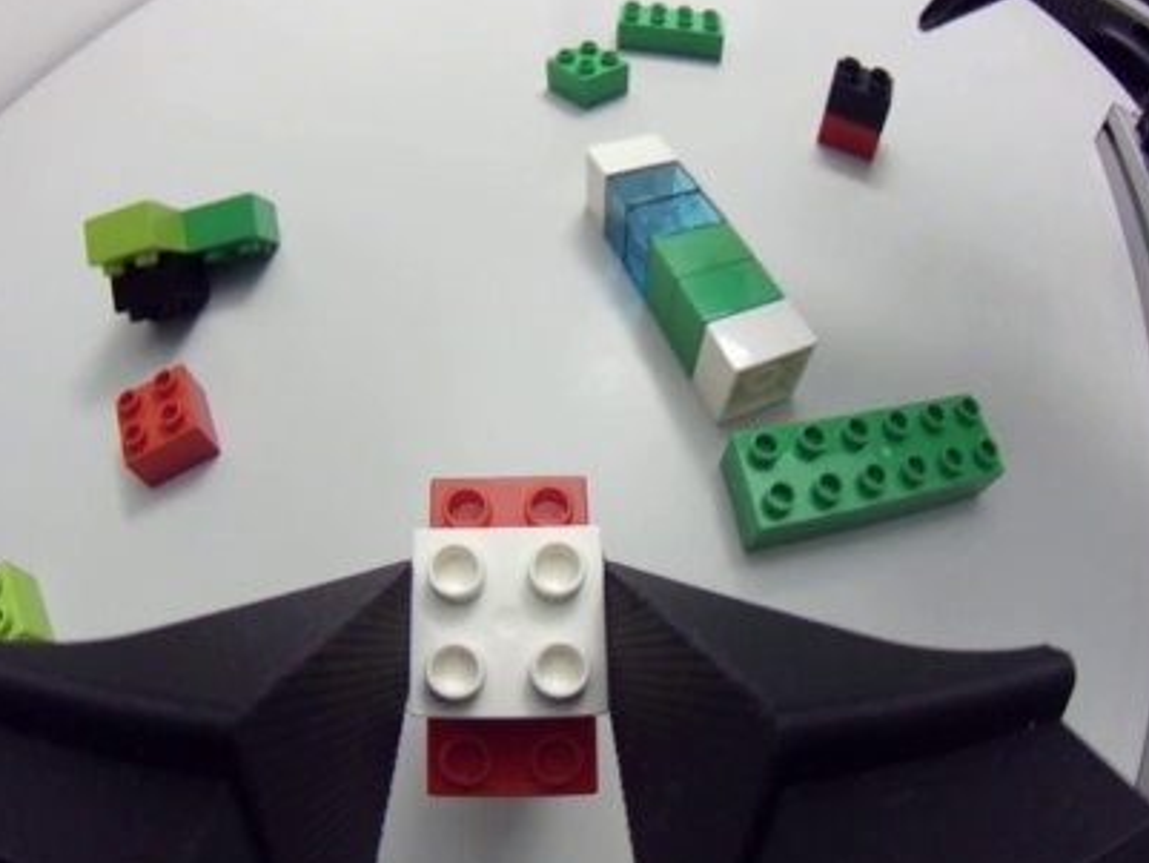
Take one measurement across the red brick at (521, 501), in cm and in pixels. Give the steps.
Real size ≈ 3.0 cm
Endpoints: (431, 501), (585, 501)
Apparent size = 585 − 431 = 154 px
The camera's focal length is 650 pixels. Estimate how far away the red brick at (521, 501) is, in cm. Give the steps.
Distance from the camera = focal length × real size ÷ apparent size = 650 × 3.0 ÷ 154 = 12.7 cm
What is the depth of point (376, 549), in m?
0.194
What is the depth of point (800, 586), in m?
0.175
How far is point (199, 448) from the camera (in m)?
0.210
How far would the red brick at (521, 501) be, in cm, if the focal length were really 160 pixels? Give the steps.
Distance from the camera = focal length × real size ÷ apparent size = 160 × 3.0 ÷ 154 = 3.1 cm
